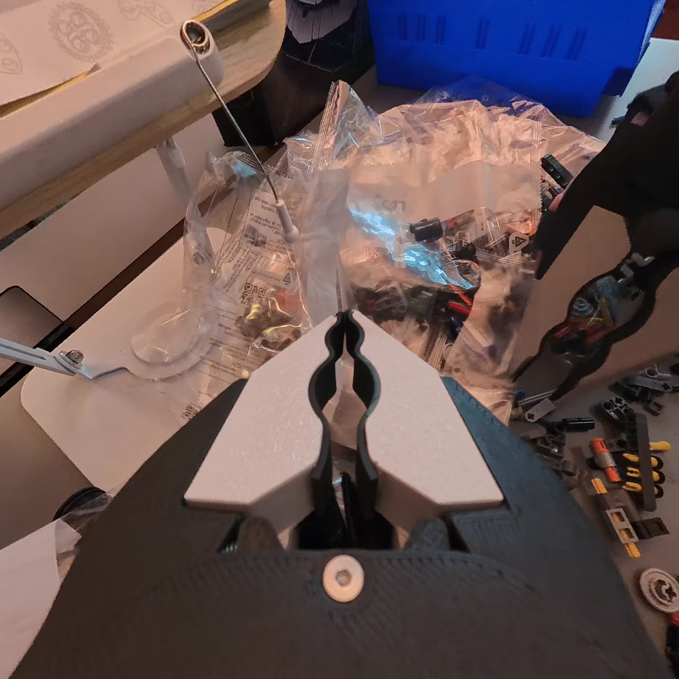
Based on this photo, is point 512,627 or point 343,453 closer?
point 512,627

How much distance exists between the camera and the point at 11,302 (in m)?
0.339

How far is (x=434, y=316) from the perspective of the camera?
0.255m

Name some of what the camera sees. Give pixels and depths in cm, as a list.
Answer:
- bag [328, 194]: 27.0 cm

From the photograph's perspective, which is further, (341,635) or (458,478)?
(458,478)

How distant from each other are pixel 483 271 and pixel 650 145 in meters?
0.118

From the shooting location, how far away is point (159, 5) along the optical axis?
0.474 ft

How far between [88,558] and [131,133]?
0.168 meters

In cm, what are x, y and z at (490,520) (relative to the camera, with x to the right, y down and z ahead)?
(2.8, 3.3, 5.9)

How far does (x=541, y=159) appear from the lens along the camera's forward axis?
27.7 centimetres

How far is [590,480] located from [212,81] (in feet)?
0.987

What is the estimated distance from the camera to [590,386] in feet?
0.596

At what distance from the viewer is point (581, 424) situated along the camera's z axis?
20.5cm

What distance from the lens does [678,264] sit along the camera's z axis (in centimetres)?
14.5

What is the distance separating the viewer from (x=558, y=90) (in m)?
0.358

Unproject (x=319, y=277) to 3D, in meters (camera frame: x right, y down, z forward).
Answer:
(-0.010, -0.032, 0.175)

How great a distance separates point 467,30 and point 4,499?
1.943 ft

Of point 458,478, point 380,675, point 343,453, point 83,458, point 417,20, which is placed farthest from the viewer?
point 417,20
